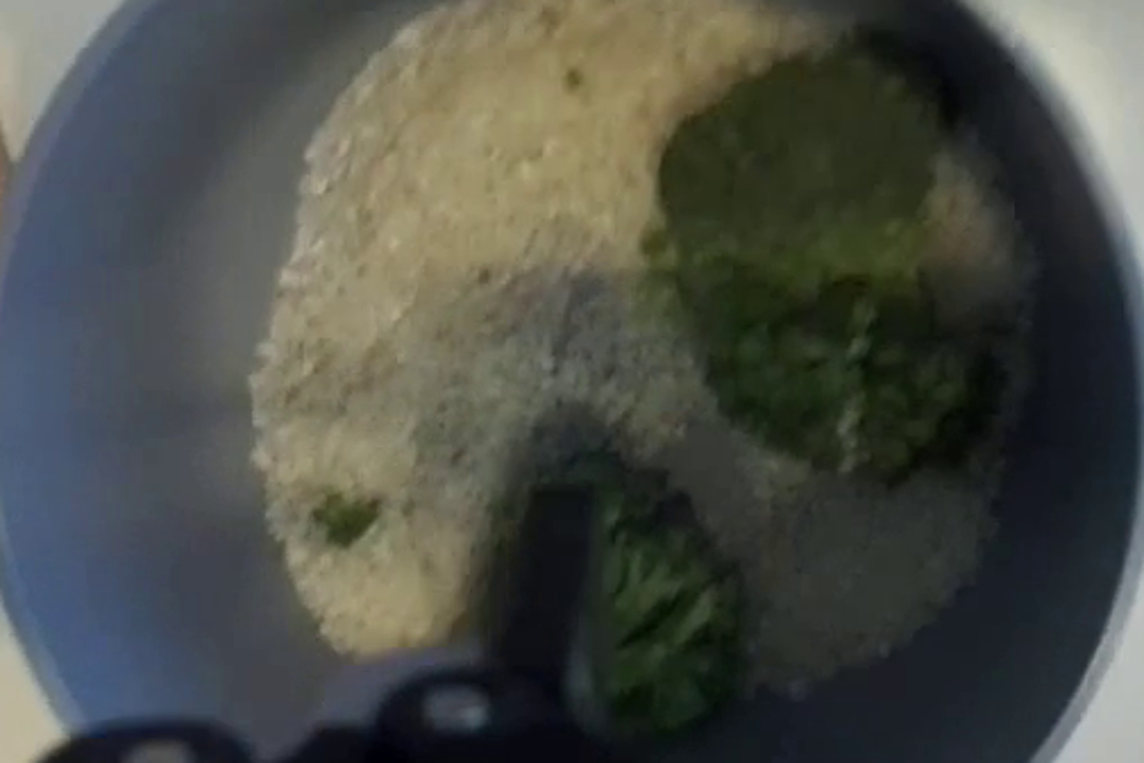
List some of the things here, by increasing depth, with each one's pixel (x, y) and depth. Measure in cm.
1. green broccoli: [788, 244], 34.4 cm
2. green broccoli: [666, 643], 37.1 cm
3. green broccoli: [341, 516], 37.7 cm

